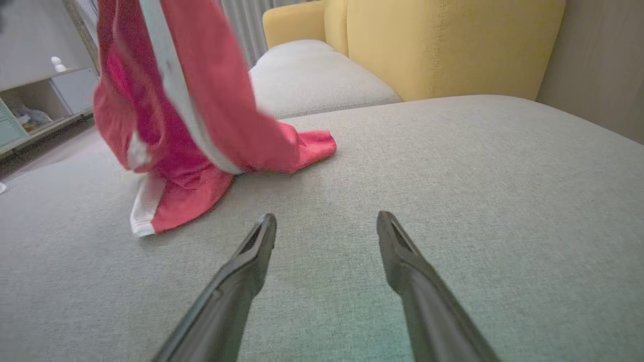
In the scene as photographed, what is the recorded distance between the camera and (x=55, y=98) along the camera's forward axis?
2.000 meters

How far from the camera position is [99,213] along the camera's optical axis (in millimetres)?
268

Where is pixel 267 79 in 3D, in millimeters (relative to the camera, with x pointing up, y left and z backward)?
(433, 195, -873)

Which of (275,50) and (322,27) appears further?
(322,27)

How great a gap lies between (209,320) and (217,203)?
0.206m

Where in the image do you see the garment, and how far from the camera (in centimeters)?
(211, 100), 20.1 centimeters

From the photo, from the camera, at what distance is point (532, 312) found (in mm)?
144

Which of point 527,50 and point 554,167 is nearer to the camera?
point 554,167

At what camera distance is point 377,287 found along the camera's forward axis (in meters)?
0.168

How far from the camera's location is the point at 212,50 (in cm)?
18.5

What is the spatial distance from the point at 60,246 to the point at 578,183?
502mm

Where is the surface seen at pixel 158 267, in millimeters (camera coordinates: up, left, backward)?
(-55, 136, -203)

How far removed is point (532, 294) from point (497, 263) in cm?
2.6

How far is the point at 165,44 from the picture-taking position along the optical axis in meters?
0.171

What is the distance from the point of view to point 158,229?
0.223m

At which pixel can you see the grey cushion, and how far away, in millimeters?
[503,201], 210 millimeters

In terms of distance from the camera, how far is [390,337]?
146 mm

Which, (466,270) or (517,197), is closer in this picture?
(466,270)

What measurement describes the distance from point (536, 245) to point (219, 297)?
0.695 feet
